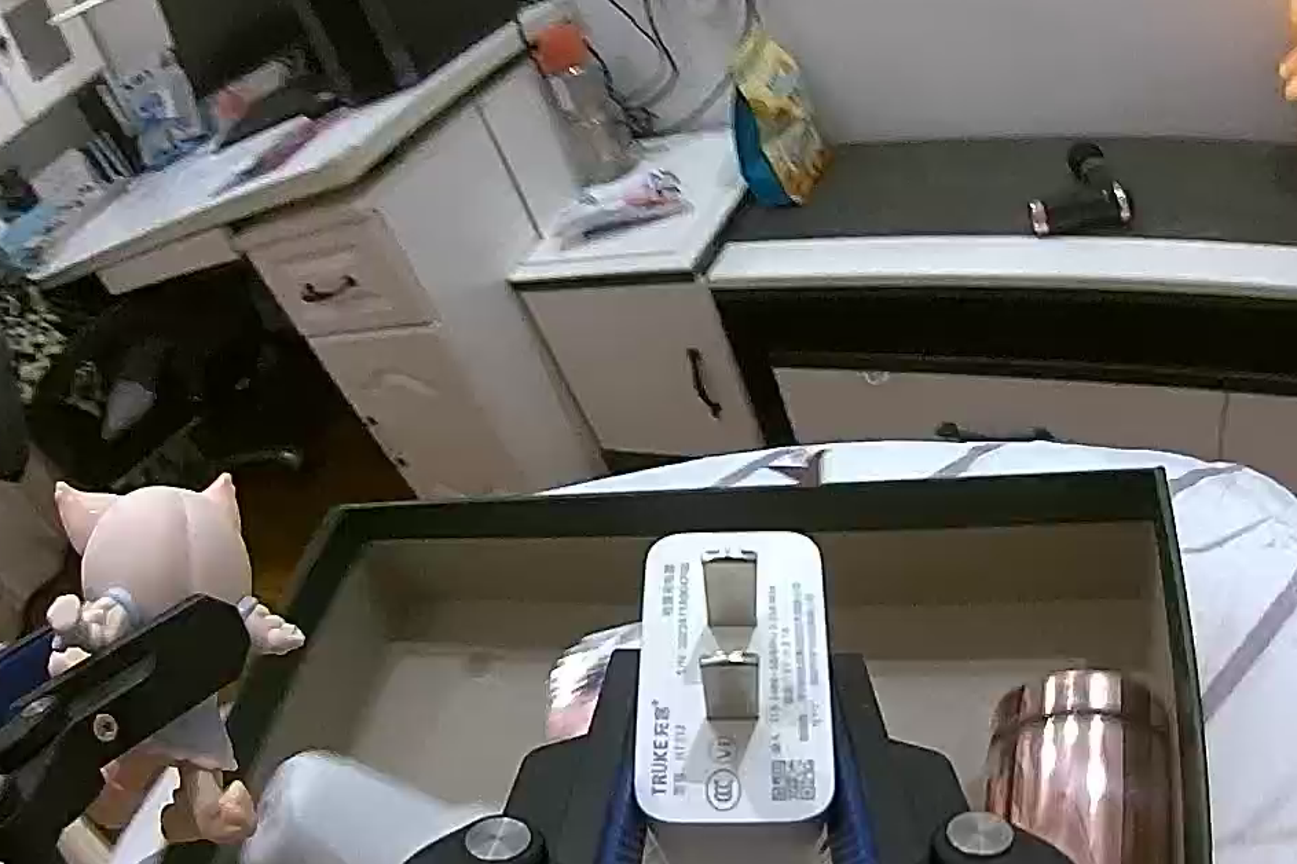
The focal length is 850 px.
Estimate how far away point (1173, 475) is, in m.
0.269
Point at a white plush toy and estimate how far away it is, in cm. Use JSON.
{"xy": [154, 545], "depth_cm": 14.1}
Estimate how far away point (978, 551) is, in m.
0.233
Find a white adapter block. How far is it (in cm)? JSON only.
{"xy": [735, 769], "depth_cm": 9.2}
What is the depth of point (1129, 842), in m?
0.152
